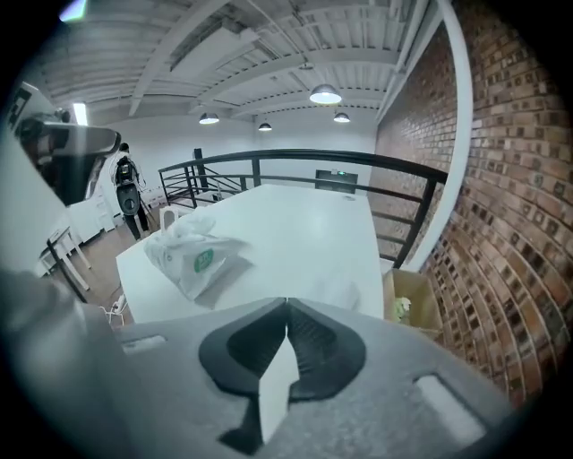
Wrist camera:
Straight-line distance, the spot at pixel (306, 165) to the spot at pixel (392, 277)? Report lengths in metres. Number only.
6.17
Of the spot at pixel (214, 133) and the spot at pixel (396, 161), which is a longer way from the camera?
spot at pixel (214, 133)
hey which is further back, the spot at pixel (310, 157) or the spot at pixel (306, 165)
spot at pixel (306, 165)
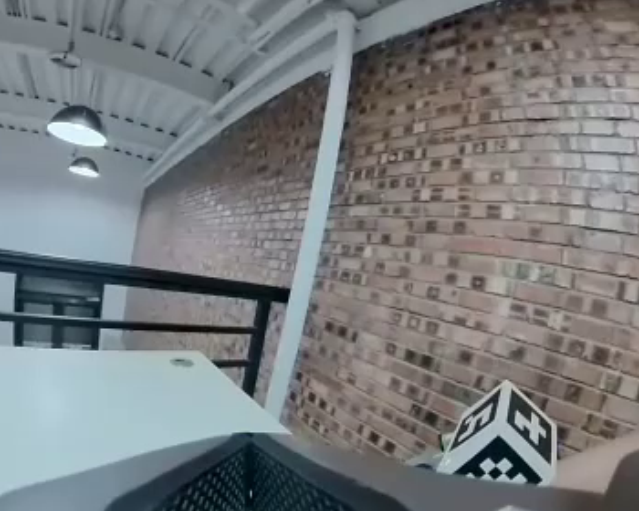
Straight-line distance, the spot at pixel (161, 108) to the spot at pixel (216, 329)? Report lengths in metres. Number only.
3.77
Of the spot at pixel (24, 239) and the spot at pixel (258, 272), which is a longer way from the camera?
spot at pixel (24, 239)
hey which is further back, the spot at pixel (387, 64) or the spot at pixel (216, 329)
spot at pixel (387, 64)
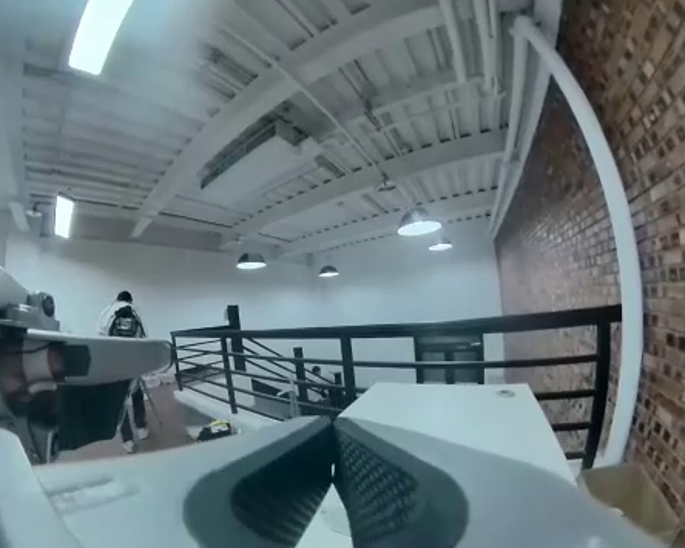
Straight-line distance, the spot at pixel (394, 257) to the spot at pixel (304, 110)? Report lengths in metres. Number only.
5.18
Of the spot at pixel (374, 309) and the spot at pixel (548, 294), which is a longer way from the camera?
spot at pixel (374, 309)
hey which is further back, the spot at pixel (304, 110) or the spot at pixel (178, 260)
spot at pixel (178, 260)
